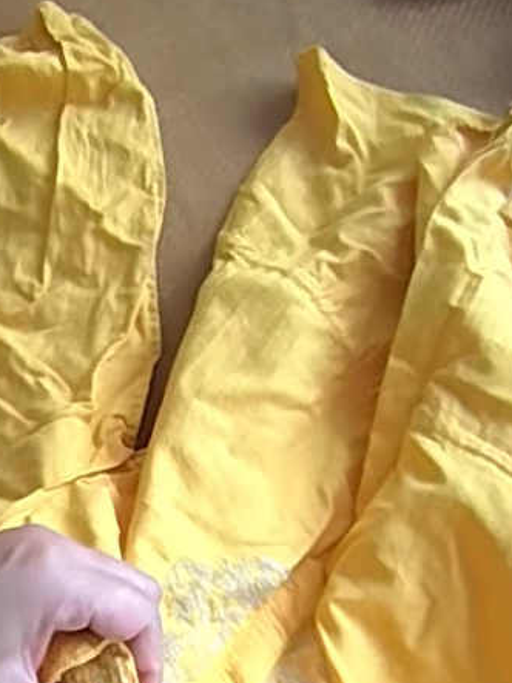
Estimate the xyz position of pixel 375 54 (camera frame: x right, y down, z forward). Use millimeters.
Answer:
(98, -237, 747)

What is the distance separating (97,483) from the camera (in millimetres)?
498

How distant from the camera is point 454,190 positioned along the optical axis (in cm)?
58.5

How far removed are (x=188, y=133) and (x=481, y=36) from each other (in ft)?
0.881

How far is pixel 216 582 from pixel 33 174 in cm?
33.7

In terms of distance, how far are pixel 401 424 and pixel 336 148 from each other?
0.228m

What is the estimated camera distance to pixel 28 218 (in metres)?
0.640

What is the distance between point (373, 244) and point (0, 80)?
0.305 m

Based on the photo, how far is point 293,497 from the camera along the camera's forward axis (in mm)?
522

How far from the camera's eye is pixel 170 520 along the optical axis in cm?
47.9

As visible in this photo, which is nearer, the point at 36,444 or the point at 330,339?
the point at 36,444

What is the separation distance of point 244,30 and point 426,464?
1.381 feet

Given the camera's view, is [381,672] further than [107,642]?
Yes

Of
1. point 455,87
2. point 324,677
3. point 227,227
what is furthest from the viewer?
point 455,87

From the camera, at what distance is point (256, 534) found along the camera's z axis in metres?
0.501

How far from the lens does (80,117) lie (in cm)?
67.5

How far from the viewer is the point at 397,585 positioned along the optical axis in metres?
0.485

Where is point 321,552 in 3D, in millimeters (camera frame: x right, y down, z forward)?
(38, 124, 531)

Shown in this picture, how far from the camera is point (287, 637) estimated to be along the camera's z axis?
1.614 ft

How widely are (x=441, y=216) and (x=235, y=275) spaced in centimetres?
13.7

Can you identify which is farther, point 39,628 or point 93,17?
point 93,17

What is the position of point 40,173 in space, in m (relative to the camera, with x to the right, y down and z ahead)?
(-0.159, -0.124, 0.643)

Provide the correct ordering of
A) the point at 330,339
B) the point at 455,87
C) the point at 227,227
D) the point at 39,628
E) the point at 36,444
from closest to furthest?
the point at 39,628 → the point at 36,444 → the point at 330,339 → the point at 227,227 → the point at 455,87
